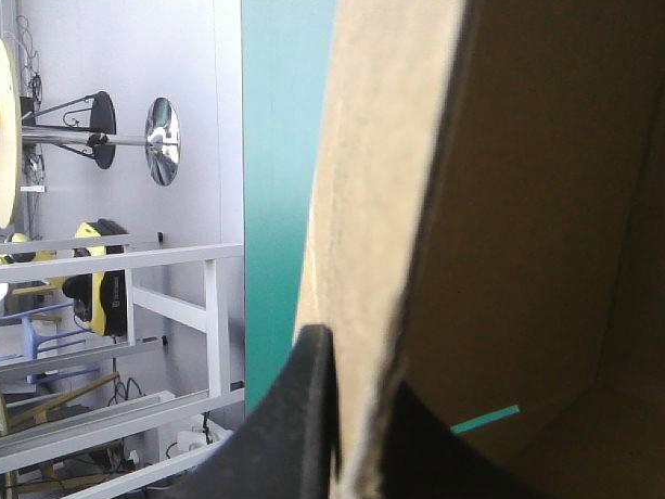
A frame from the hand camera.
the surface at [292, 204] vs the surface at [297, 407], which is further away
Answer: the surface at [292, 204]
How far away from the viewer does the surface at [378, 470] sit?
Answer: 67 mm
Depth estimate for the surface at [277, 292], please.
Answer: 450 mm
Calculate the distance from the surface at [291, 187] to the surface at [430, 483].
Answer: 375 mm
Find the real distance, not the image one, between the surface at [277, 292] and the surface at [378, 470].
Answer: 387 mm
